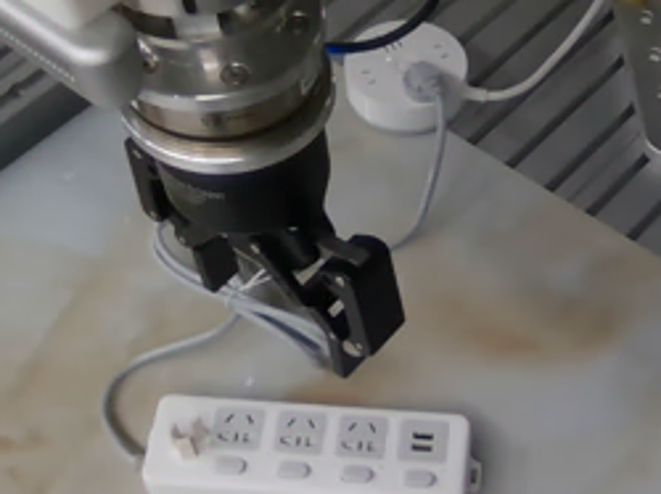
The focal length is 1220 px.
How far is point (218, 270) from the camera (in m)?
0.646
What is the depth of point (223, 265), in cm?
64.7
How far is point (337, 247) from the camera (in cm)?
53.9
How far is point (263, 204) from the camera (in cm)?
51.4
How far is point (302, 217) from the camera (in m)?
0.534
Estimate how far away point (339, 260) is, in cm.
53.3
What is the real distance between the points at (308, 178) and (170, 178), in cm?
5.7
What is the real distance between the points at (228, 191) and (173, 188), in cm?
3.0
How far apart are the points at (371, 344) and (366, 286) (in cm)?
3.4
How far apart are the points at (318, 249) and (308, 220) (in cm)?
1.6
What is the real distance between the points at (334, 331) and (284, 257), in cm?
4.4
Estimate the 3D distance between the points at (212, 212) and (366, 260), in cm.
6.8
